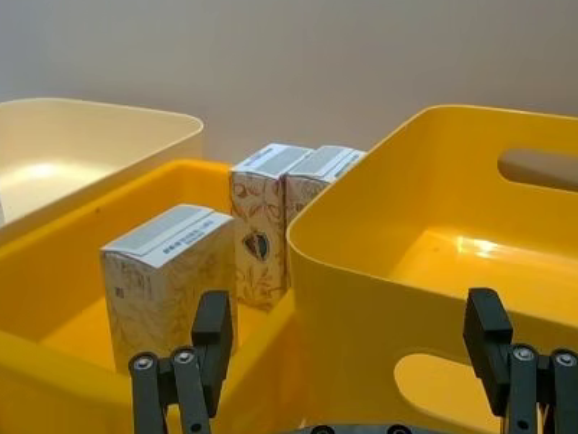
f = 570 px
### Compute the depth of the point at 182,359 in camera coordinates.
It's about 15.2 centimetres away.

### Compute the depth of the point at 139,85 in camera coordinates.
It's about 60.0 centimetres away.

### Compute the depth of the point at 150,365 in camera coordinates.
It's about 15.1 centimetres away.

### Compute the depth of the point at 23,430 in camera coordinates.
It's about 27.3 centimetres away.

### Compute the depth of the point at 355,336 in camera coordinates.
It's about 22.5 centimetres away.

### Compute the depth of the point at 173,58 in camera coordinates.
It's about 56.9 centimetres away.

